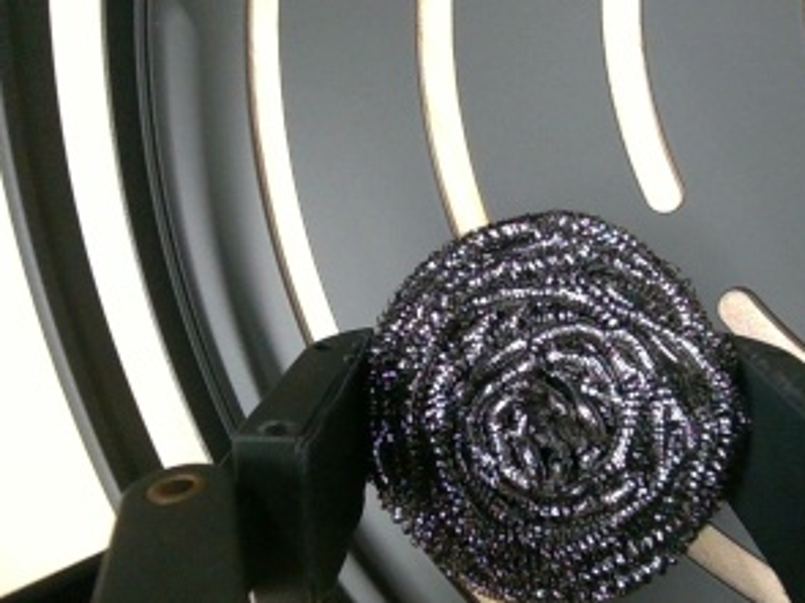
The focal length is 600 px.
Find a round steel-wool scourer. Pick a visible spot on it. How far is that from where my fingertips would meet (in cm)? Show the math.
Where the fingertips would meet: at (529, 361), depth ≈ 11.2 cm
Round steel-wool scourer: at (560, 424), depth ≈ 7.1 cm
Forward = object depth - fingertip depth = 7.1 - 11.2 = -4.1 cm
Right of the fingertips ≈ 0.1 cm
Down from the fingertips ≈ 0.5 cm
Distance = √(forward² + right² + down²) = √((-4.1)² + 0.1² + 0.5²) = 4.1 cm
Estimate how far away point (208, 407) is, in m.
0.139
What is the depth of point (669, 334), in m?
0.073
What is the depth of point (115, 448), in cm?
9.4
